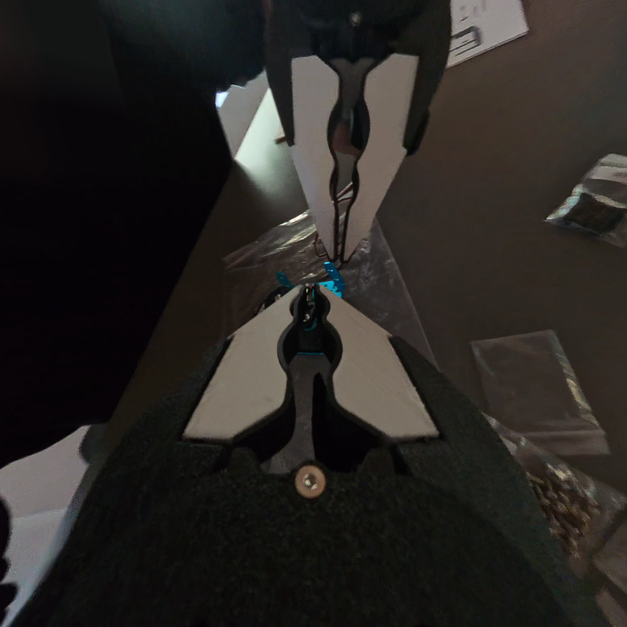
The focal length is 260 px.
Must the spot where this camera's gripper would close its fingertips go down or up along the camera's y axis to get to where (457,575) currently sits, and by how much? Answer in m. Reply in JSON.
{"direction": "down", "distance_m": 0.055}

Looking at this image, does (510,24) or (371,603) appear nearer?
(371,603)

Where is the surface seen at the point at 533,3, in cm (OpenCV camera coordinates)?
(21.3, -30.0, 25.4)

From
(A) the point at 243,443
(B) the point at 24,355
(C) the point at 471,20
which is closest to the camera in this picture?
(A) the point at 243,443

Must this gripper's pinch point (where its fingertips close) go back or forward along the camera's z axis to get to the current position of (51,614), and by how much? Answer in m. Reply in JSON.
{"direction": "back", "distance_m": 0.113}

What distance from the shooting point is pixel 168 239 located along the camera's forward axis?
326 millimetres

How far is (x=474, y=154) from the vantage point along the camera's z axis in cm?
21.5

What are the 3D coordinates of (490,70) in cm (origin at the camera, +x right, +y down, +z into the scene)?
(16.4, -22.6, 24.4)

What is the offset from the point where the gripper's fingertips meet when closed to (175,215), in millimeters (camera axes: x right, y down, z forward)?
(-172, -107, 176)

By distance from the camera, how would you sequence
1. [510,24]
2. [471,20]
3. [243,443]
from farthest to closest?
[471,20], [510,24], [243,443]

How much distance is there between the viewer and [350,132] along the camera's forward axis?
18.4 cm

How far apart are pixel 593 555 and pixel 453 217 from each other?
0.195 metres

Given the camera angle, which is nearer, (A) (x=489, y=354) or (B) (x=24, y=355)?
(A) (x=489, y=354)

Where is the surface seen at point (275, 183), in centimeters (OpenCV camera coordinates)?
(-4.8, -16.5, 33.2)

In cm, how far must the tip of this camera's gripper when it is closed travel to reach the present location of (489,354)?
11.0

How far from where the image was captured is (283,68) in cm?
13.5

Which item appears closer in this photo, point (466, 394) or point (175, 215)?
point (466, 394)

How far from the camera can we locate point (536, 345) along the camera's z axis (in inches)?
5.71

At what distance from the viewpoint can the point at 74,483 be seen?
121.5 centimetres

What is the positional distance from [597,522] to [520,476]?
0.106 meters

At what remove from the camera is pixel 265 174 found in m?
0.351

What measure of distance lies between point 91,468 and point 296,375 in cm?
24.9

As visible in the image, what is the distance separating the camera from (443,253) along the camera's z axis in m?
0.192

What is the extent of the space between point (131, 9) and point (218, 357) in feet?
1.197

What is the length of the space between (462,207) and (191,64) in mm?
329

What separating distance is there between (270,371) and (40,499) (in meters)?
1.760

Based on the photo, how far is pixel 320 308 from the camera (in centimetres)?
12.3
